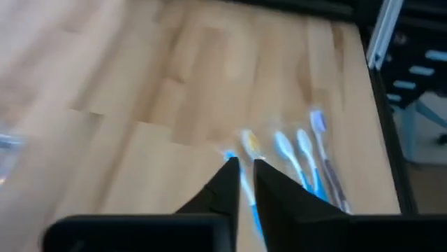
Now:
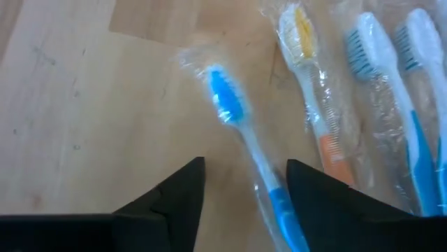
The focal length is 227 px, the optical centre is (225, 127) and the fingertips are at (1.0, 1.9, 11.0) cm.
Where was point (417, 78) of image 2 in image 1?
[303, 159]
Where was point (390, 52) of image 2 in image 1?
[290, 148]
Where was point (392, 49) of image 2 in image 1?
[291, 147]
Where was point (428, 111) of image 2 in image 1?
[308, 172]
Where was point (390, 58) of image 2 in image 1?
[290, 150]
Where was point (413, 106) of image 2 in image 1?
[302, 169]
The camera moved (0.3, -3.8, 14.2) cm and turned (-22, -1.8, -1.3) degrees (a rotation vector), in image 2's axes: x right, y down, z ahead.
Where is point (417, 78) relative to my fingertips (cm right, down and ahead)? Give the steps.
Same point in image 1: (303, 159)
Lens distortion: small
With the camera's turn undone = (303, 159) rotated by (22, 1.8, 1.3) degrees = (313, 72)
Disparity in x = 313 − 417 = -104 px
Pixels from centre = 313 − 225 = 88 px
Depth = (focal length × move right − pixels from centre × move ahead) / disparity = (227 × 0.3 − 88 × 14.2) / (-104) = (68.1 − 1249.6) / (-104) = -1181.5 / (-104) = 11.4 cm
Right of the camera ≈ 9.8 cm
Down from the camera ≈ -2.5 cm
Offset = (right, down, depth) − fingertips = (9.8, -2.5, 11.4) − (1.0, 1.9, 11.0) = (8.8, -4.4, 0.4) cm
Would closing now pinch that exact spot? no
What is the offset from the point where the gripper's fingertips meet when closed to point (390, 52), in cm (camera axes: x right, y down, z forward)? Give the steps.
Same point in image 1: (290, 148)
Lens distortion: small
With the camera's turn undone = (290, 148) rotated by (22, 1.8, 1.3) degrees = (301, 60)
Disparity in x = 301 − 390 = -89 px
Pixels from centre = 301 − 225 = 76 px
Depth = (focal length × move right − pixels from centre × move ahead) / disparity = (227 × 0.3 − 76 × 14.2) / (-89) = (68.1 − 1079.2) / (-89) = -1011.1 / (-89) = 11.4 cm
Right of the camera = (x − centre x) × depth / focal length = (390 − 225) × 11.4 / 227 = 8.3 cm
Down from the camera = (y − centre y) × depth / focal length = (52 − 127) × 11.4 / 227 = -3.8 cm
Offset = (right, down, depth) − fingertips = (8.3, -3.8, 11.4) − (1.0, 1.9, 11.0) = (7.3, -5.7, 0.4) cm
Would closing now pinch that exact spot? no
